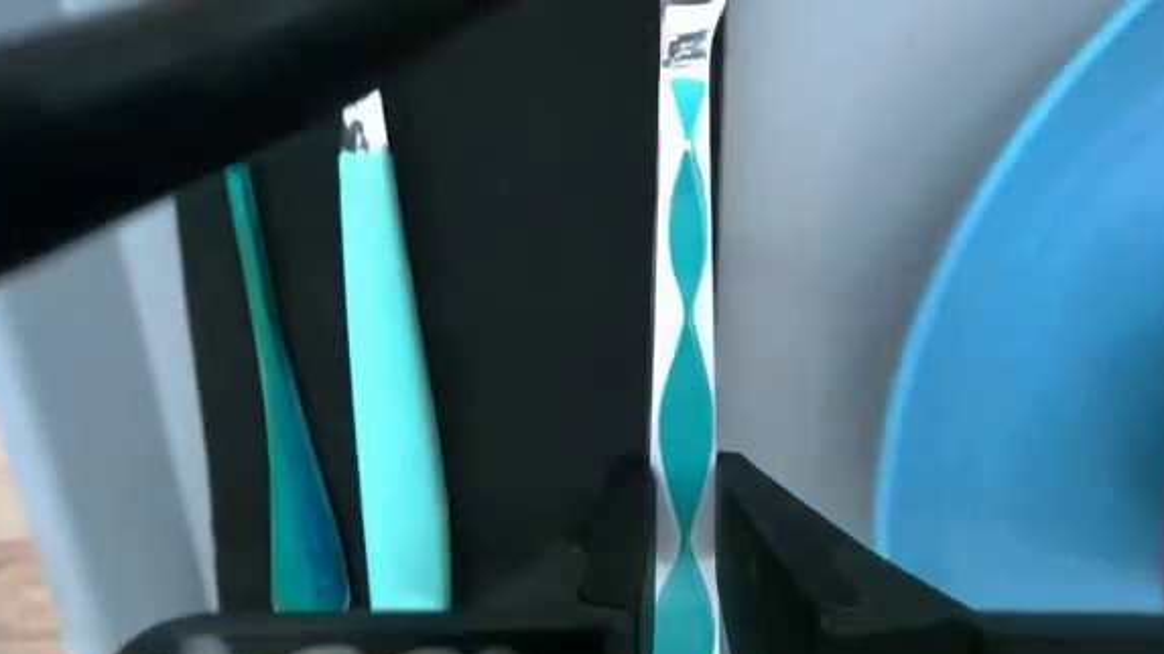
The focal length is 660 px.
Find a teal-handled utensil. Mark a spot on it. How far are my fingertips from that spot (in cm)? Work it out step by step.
Where the fingertips would meet: pixel (691, 487), depth ≈ 11.0 cm
Teal-handled utensil: pixel (403, 476), depth ≈ 16.0 cm
Ahead = object depth − fingertip depth = 16.0 − 11.0 = 5.0 cm
Right of the fingertips ≈ -6.5 cm
Down from the fingertips ≈ 0.6 cm
Straight-line distance = √(ahead² + right² + down²) = √(5.0² + (-6.5)² + 0.6²) = 8.2 cm
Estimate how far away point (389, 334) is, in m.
0.15
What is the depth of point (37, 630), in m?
0.18
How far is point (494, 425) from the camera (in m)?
0.17
